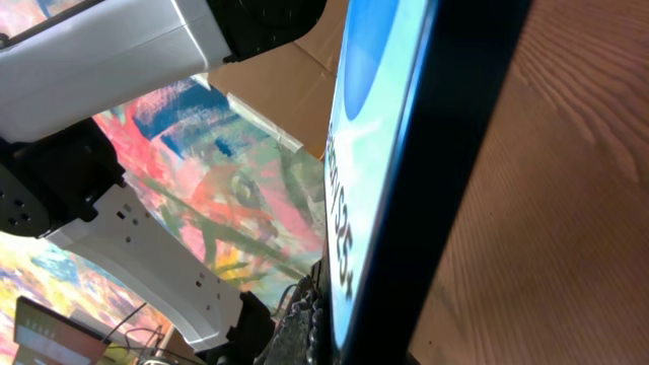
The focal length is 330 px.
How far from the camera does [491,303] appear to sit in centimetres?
30.2

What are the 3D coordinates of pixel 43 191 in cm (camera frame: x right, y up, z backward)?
(-20.6, -0.7, -24.1)

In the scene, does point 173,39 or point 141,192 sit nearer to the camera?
point 173,39

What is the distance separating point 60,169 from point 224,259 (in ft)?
3.46

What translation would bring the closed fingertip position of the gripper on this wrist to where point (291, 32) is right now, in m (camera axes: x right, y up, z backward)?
(-0.016, 0.114, -0.080)

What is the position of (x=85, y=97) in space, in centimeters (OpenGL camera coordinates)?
(-14.6, 5.2, -20.2)

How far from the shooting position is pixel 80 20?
17.8cm

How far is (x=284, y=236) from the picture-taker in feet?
3.71

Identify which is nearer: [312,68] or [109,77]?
[109,77]

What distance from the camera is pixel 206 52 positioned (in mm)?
179

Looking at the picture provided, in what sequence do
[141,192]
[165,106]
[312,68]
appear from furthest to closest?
[141,192], [165,106], [312,68]

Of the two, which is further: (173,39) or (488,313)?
(488,313)

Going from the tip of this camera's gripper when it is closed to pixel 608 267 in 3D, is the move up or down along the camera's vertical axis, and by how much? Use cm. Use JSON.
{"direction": "down", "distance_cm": 2.9}

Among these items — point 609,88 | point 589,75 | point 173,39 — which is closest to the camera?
point 173,39

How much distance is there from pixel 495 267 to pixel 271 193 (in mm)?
777

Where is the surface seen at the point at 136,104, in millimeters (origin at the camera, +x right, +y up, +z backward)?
(-513, 211, -907)

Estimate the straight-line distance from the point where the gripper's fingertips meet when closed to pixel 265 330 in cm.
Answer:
32.7

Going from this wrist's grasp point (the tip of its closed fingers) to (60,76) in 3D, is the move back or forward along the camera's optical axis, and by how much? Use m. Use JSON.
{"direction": "forward", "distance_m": 0.099}

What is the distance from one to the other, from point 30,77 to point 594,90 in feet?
1.58

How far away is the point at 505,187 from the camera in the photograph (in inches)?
14.38

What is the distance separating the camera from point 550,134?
0.35 metres

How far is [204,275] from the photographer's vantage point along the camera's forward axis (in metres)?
0.35

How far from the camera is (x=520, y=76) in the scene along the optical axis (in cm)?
45.4

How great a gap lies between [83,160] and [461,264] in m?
0.37

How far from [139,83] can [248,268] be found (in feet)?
3.76

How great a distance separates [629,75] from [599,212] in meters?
0.15

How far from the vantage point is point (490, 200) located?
373 mm
